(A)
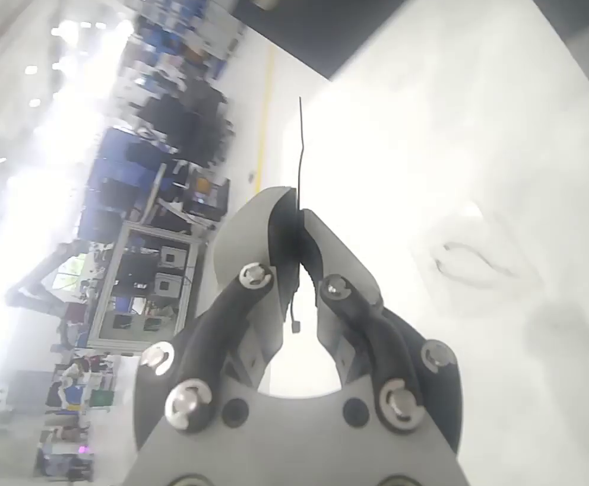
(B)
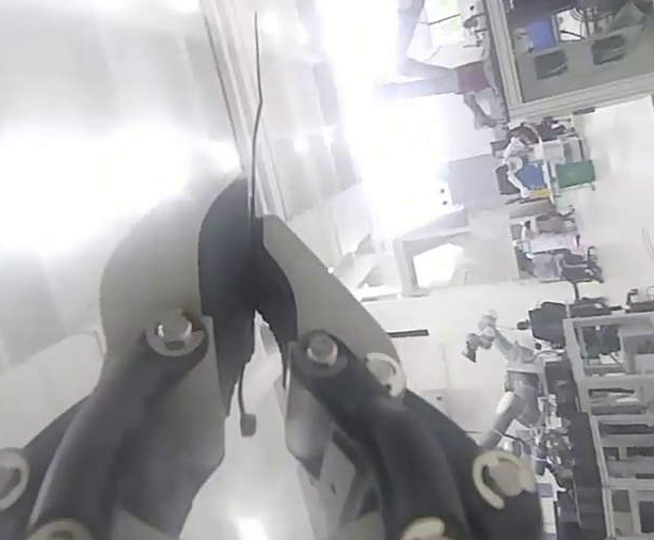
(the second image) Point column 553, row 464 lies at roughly 3.6 m from the camera.
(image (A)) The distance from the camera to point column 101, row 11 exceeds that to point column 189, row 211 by 2.0 m.
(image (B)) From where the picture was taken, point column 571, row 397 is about 3.8 m away.
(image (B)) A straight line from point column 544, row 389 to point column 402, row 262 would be 3.1 m long.
